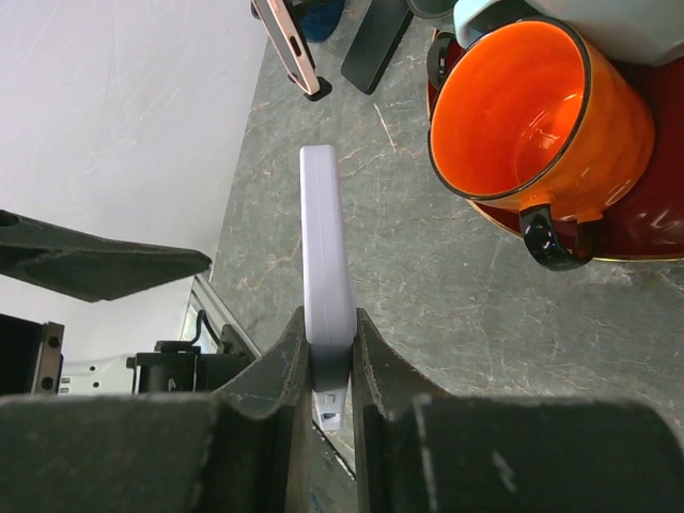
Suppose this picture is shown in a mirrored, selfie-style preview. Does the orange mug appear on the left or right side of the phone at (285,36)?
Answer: left
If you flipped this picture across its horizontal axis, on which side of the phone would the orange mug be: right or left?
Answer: right
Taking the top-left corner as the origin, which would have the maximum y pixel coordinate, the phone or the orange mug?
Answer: the orange mug
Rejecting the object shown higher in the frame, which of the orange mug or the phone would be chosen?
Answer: the orange mug
